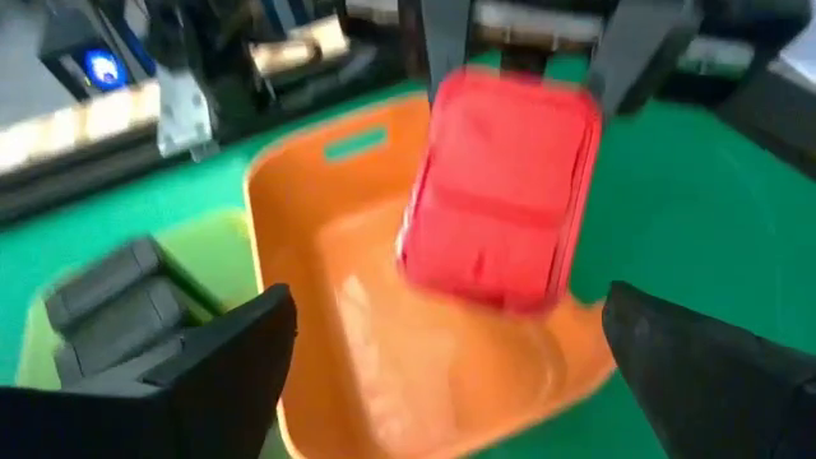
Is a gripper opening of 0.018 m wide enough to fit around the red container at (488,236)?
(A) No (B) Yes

A

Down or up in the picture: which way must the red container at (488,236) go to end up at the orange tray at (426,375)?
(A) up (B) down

B

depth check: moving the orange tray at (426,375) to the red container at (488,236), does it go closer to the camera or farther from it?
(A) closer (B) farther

A

